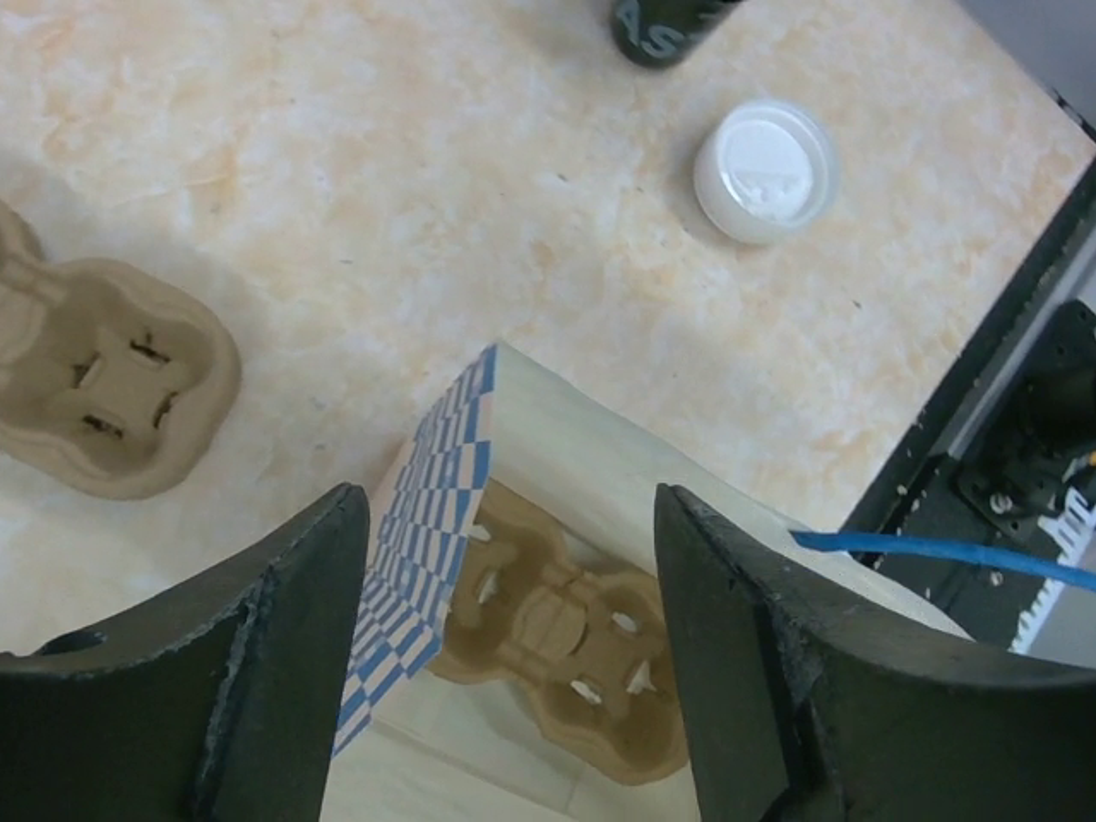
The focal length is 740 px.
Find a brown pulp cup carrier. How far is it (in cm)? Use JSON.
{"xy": [553, 625], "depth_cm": 40.1}
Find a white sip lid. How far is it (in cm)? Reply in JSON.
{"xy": [766, 170], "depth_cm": 50.2}
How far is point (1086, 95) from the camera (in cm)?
66.0
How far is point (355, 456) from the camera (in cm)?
44.1
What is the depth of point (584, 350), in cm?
48.5
